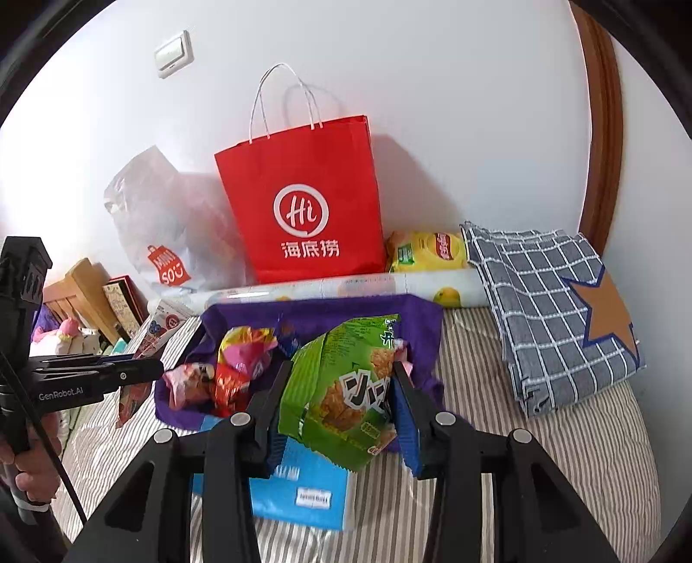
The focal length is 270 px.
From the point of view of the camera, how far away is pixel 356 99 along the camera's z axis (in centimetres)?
33.7

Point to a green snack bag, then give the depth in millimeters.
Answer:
(342, 381), 99 millimeters

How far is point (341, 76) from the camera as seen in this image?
31.1cm

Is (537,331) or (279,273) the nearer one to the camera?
(537,331)

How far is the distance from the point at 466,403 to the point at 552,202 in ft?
1.431

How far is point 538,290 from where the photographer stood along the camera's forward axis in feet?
1.028

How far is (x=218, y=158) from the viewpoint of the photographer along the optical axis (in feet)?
1.047

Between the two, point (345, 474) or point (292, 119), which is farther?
point (292, 119)

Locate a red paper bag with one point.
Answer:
(302,203)

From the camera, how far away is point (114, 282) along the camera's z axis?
642 millimetres

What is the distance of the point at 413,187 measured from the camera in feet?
1.407

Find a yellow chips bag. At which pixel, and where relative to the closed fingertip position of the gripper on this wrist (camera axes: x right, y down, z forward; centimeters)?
[426,250], offset (14.2, -12.2, 30.4)

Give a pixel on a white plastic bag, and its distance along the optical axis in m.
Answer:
(169,225), 0.363 m

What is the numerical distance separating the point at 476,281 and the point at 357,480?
1.013 feet

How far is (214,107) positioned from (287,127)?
6.13 inches

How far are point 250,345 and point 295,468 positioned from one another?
0.168 meters

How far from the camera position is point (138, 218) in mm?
336

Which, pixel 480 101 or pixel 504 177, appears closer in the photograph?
pixel 480 101

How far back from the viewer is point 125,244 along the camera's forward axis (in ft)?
1.290

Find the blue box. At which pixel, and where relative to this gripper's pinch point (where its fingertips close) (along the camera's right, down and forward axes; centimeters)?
[302, 490], offset (-3.1, 10.7, 3.6)

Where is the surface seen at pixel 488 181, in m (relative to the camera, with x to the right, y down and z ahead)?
(0.262, -0.215, 0.393)

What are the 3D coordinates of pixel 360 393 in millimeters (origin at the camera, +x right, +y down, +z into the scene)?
(7, 36, 99)
